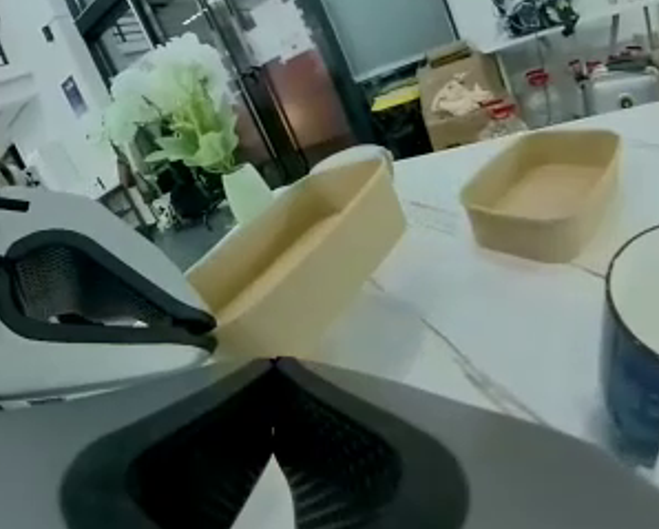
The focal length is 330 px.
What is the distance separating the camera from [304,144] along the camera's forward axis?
3.062 meters

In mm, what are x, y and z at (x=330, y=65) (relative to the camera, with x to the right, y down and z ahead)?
(47, -1649, 2486)

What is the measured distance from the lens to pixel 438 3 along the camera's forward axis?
2.032 meters

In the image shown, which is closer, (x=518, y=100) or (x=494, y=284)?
(x=494, y=284)

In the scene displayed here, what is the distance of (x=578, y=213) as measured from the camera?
0.222m

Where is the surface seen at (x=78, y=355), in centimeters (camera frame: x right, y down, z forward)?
(-8.9, 3.7, 10.3)

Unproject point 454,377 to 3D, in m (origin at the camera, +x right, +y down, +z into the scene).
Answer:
(0.081, 0.074, 0.216)

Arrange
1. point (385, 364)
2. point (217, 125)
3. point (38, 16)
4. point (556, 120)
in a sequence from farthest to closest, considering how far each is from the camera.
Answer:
1. point (38, 16)
2. point (556, 120)
3. point (217, 125)
4. point (385, 364)

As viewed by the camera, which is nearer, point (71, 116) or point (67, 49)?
point (67, 49)

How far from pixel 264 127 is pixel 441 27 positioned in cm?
181.5

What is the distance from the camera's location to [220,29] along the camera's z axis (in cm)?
247.2

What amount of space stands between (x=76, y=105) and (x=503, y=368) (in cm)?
436.3

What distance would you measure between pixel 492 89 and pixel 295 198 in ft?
6.470

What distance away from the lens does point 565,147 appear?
0.324 metres

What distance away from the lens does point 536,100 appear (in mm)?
1553

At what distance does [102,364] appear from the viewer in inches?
4.23

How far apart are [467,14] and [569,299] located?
2.451m

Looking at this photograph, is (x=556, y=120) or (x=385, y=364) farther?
(x=556, y=120)

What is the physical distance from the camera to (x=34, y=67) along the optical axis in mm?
2619

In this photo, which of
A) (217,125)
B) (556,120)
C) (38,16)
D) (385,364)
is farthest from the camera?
(38,16)

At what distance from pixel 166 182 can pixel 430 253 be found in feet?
11.667

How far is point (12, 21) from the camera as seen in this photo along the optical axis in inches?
89.27

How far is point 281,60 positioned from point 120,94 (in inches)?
111.38
